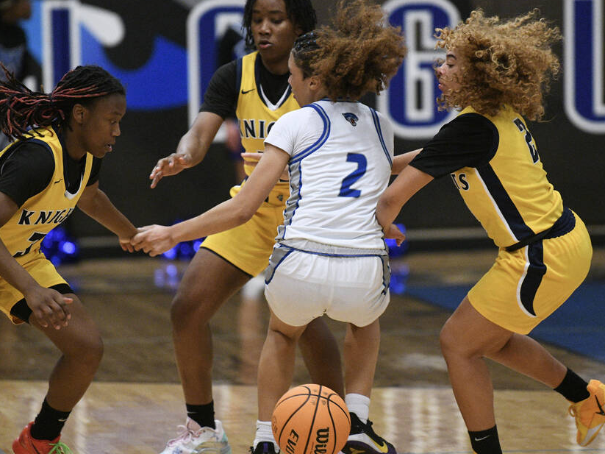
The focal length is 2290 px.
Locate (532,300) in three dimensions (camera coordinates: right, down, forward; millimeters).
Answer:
(812, 259, 8098)

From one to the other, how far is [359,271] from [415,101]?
43.7 feet

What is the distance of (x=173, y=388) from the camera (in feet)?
38.2

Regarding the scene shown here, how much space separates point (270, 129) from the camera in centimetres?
892

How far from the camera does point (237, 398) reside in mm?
11102

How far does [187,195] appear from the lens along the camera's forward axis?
21.1m

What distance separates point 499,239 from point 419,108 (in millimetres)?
12964

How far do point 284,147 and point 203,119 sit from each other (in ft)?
4.65

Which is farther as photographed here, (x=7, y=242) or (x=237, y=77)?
(x=237, y=77)

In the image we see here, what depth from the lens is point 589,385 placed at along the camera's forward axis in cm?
880

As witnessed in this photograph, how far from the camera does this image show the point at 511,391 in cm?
1131

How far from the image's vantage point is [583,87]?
21559mm

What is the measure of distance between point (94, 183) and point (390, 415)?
2379 mm

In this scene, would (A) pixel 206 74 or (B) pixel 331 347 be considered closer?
(B) pixel 331 347

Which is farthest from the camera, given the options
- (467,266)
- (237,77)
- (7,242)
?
(467,266)

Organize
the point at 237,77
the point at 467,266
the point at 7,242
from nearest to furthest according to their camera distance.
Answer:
the point at 7,242 → the point at 237,77 → the point at 467,266

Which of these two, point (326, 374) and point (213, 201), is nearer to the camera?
point (326, 374)

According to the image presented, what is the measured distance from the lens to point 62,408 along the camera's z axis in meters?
8.19

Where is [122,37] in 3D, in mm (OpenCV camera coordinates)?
(-1627, -1714, 20735)

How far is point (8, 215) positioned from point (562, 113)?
14.5 m

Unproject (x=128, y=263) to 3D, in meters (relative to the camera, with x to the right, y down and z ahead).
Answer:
(-1.58, 0.33, 20.82)

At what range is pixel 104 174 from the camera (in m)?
20.7

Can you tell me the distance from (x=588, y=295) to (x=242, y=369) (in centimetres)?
530
